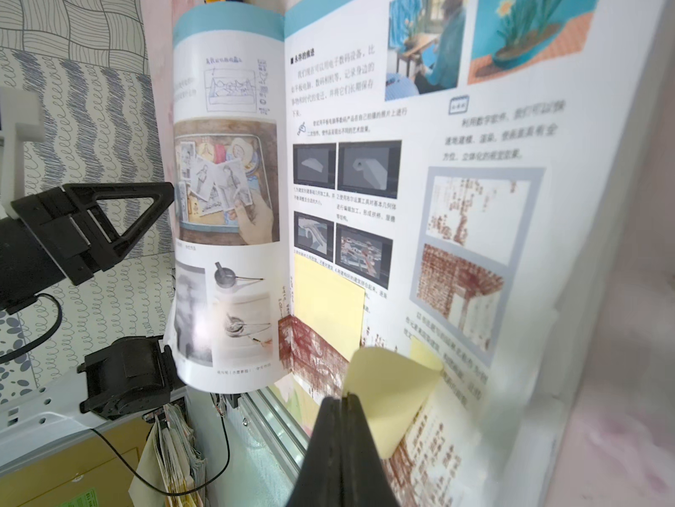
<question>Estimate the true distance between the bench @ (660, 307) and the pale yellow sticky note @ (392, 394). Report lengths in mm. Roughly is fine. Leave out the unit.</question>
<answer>89</answer>
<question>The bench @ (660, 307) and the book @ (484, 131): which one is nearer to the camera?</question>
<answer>bench</answer>
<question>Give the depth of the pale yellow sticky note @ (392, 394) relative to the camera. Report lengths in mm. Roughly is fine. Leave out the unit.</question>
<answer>121</answer>
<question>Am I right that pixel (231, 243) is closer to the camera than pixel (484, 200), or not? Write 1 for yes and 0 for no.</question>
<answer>0</answer>
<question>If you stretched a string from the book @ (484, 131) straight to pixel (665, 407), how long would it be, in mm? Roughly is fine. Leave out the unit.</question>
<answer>95</answer>
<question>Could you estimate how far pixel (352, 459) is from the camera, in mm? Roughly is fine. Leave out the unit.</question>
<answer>68</answer>
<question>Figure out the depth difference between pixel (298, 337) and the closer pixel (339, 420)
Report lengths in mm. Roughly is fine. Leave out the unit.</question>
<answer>156</answer>
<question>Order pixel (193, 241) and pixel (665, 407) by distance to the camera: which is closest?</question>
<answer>pixel (665, 407)</answer>
